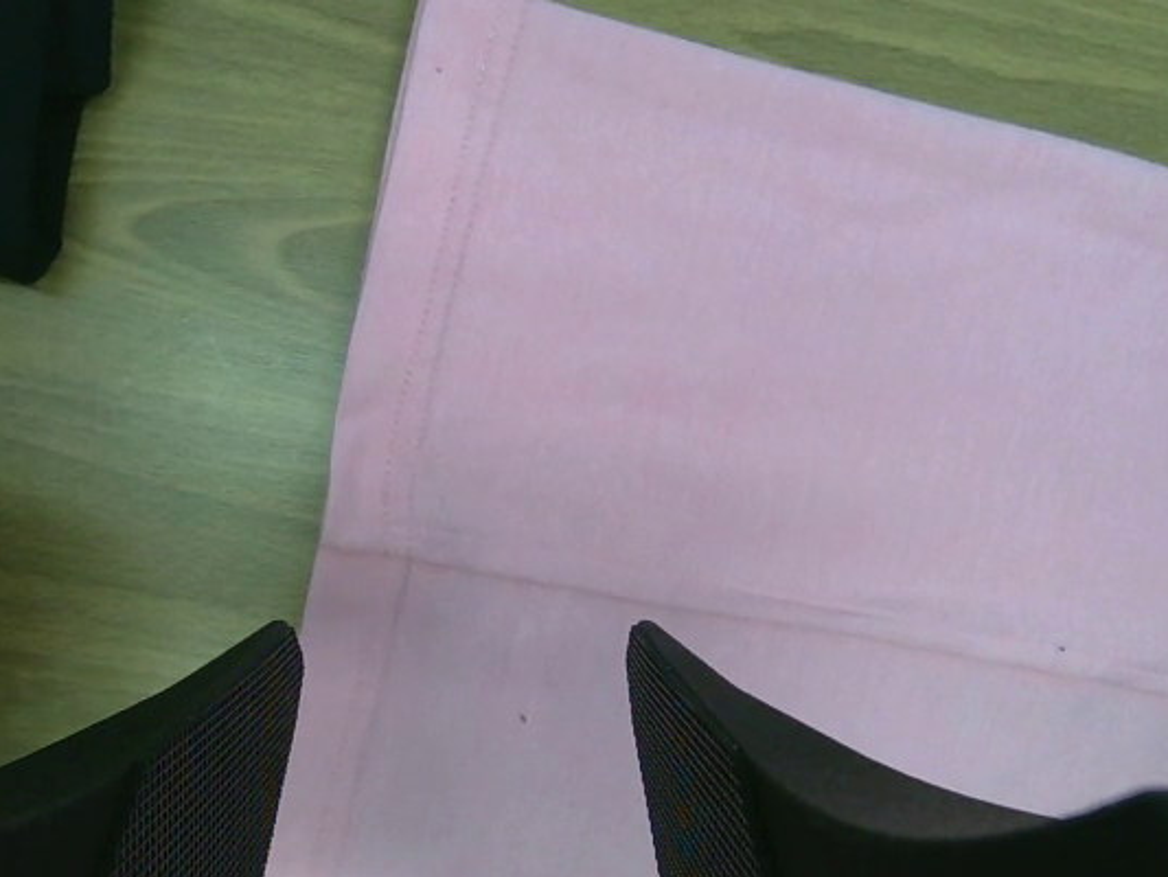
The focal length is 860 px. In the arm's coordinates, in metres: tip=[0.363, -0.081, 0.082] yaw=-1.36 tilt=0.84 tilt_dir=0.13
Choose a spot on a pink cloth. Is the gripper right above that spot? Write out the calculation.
Pink cloth: pixel (787, 367)
Going straight down, the gripper lands at: (448, 588)
Gap right in the image ≈ 0.089 m
Gap up in the image ≈ 0.057 m
Image right, in the arm's axes = (cos(yaw), sin(yaw)) = (cos(-1.36), sin(-1.36)) = (0.209, -0.978)
Image up, in the arm's axes = (-sin(yaw), cos(yaw)) = (0.978, 0.209)
Move = gap right * image right + gap up * image up = 0.089 * (0.209, -0.978) + 0.057 * (0.978, 0.209) = (0.074, -0.075) m
Target = tip + move = (0.363, -0.081) + (0.074, -0.075) = (0.437, -0.156) m
Distance to move = sqrt(0.074^2 + (-0.075)^2) = 0.105 m
Lined up (within 0.02 m)? 0.105 >= 0.02, so no
